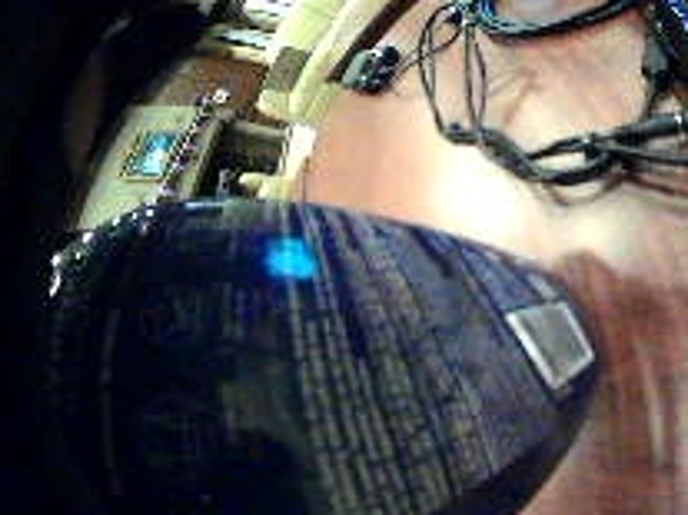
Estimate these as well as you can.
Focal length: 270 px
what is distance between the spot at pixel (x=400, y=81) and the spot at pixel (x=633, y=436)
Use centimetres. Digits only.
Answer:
39.9
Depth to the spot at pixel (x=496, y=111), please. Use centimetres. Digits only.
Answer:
15.9
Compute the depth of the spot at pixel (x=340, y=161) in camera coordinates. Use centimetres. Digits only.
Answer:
39.2
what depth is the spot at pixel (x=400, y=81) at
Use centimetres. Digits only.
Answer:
29.4
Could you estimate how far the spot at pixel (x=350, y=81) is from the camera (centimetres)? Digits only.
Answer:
36.4
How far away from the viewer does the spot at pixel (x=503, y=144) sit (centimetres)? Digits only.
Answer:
12.4
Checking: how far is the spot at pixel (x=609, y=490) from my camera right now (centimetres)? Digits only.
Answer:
5.3
